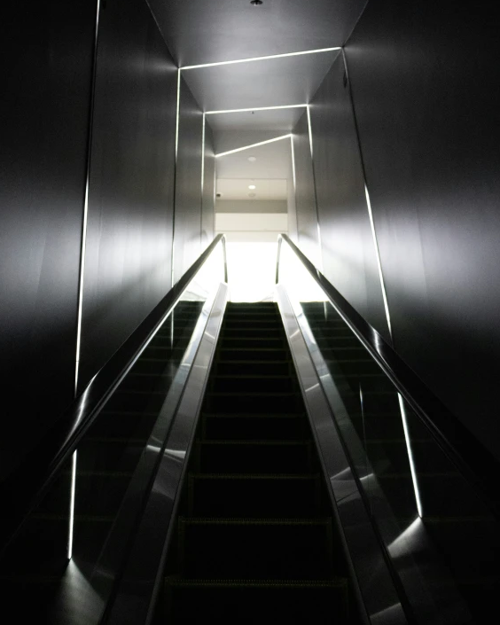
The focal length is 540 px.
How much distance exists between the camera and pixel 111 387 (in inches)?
90.7

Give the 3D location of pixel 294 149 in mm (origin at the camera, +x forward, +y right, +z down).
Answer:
(9247, 767, -2795)

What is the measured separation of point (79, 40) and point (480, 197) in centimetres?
265

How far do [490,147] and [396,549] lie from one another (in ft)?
6.65

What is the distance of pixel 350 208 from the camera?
5772 mm

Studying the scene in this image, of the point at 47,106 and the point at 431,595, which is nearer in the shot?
the point at 431,595

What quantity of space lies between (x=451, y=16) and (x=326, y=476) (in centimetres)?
286

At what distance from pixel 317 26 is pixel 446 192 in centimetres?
331

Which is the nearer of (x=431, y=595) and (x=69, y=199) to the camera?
(x=431, y=595)

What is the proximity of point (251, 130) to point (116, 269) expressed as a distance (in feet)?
19.3

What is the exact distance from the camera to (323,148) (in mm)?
7120

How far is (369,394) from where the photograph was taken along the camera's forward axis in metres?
3.04

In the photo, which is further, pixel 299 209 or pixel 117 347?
pixel 299 209

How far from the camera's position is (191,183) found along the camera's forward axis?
7535 millimetres

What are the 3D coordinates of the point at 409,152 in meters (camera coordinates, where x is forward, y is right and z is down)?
(4.02, 1.18, -1.19)

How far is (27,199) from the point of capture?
269 centimetres

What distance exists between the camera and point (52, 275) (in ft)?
9.83

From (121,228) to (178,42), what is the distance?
9.73 ft

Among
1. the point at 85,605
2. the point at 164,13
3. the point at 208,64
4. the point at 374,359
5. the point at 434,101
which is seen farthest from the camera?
the point at 208,64

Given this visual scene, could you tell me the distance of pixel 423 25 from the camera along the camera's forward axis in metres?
3.77

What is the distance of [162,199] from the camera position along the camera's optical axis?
5.69m

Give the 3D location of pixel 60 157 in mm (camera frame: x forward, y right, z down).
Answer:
(3108, -1089, -893)

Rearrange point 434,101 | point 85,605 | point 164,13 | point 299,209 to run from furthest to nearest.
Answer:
point 299,209, point 164,13, point 434,101, point 85,605
